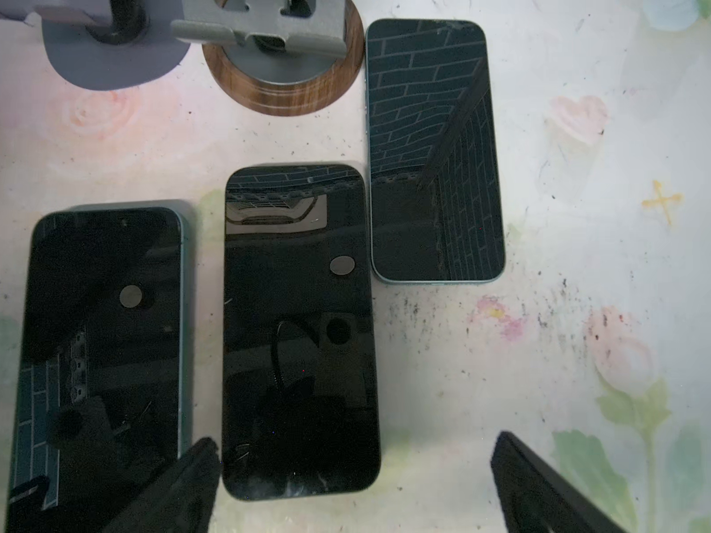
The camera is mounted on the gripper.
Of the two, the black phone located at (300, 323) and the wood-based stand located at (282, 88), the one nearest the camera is the black phone.
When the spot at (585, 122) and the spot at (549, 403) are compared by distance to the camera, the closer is the spot at (549, 403).
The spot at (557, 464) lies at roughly 14.7 centimetres from the camera.
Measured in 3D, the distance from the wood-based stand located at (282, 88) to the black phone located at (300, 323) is 12.1 centimetres.
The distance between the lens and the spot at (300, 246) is 15.2 centimetres.
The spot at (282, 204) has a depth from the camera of 15.5 centimetres.
